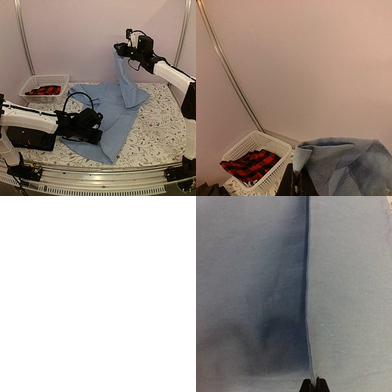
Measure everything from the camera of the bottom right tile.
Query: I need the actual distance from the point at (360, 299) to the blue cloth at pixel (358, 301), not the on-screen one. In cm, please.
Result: 0.3cm
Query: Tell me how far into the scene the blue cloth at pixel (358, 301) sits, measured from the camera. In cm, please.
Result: 17.8cm
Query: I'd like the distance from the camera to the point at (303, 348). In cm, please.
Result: 16.3cm
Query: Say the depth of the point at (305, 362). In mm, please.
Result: 162mm
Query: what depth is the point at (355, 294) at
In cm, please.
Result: 17.8cm
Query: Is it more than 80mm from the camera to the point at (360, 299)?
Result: Yes
